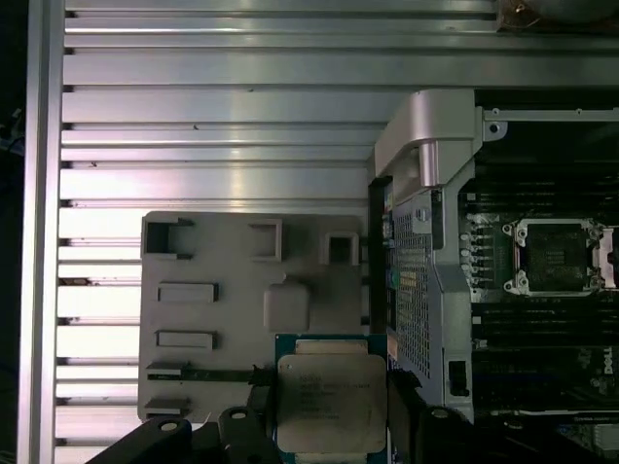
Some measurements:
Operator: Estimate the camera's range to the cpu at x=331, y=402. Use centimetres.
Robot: Depth: 14.9 cm.
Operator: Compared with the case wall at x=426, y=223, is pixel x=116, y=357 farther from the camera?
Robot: Yes
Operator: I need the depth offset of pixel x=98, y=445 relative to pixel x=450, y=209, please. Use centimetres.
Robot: Around 13.9 cm deeper.
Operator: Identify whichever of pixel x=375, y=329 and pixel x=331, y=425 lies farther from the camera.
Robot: pixel x=375, y=329
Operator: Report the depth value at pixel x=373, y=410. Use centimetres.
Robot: I'd say 14.9 cm.
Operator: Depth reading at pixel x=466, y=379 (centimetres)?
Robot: 21.8 cm.
